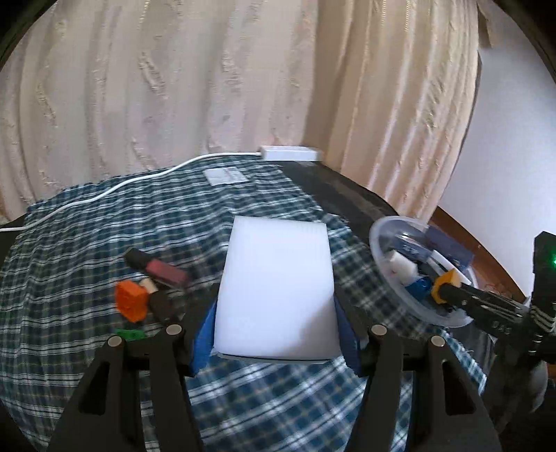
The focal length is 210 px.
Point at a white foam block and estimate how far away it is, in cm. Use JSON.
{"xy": [275, 308], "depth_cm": 9.6}
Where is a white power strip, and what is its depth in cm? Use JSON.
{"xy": [271, 153], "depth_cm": 51.7}
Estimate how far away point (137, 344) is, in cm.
6.5
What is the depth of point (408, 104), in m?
0.544
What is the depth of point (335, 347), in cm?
8.9
